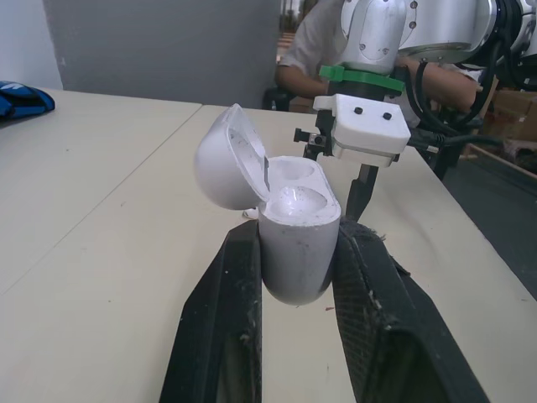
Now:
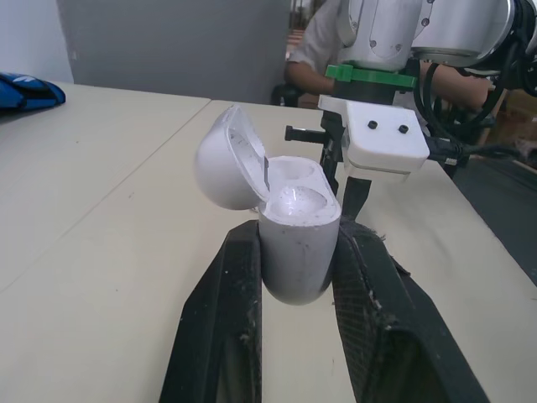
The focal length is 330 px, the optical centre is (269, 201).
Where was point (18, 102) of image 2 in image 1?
[6, 110]
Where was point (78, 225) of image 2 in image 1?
[71, 235]
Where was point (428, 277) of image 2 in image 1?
[422, 279]
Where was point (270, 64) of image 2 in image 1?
[261, 67]
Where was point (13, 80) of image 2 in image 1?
[1, 87]
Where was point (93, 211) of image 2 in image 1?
[86, 221]
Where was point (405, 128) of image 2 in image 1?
moved
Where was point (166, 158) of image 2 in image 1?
[159, 164]
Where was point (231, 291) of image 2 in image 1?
on the gripper
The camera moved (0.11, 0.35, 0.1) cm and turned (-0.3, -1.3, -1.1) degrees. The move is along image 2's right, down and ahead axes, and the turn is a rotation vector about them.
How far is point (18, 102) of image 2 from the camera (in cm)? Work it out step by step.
In image 1: (6, 110)
Lens distortion: too large to triangulate
Depth by eye ≈ 45.4 cm
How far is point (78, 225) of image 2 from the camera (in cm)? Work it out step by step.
In image 1: (71, 235)
Lens distortion: small
Corrected for the turn = (71, 235) rotated by (0.3, 1.3, 1.1) degrees = (81, 229)
Parallax in y = 229 - 225 = 4 px, too small to triangulate
Depth by eye ≈ 27.3 cm
